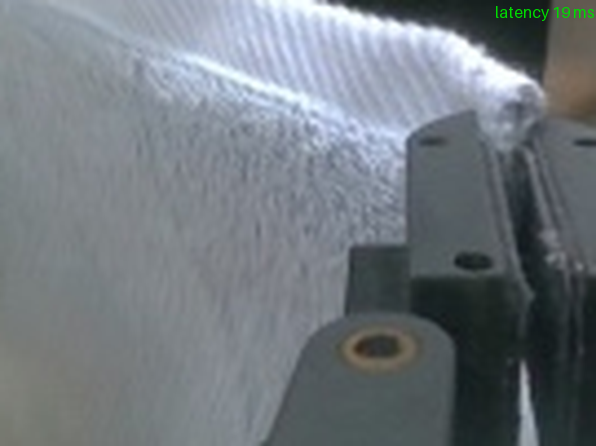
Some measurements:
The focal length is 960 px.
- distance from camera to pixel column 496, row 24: 1450 millimeters
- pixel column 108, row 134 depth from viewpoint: 177 millimeters
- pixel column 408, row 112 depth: 146 millimeters
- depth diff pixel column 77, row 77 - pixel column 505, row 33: -1285 millimeters
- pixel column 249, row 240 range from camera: 156 millimeters
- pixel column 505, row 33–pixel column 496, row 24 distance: 27 millimeters
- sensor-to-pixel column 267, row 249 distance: 153 millimeters
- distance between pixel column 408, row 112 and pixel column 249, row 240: 33 millimeters
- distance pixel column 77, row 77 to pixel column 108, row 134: 14 millimeters
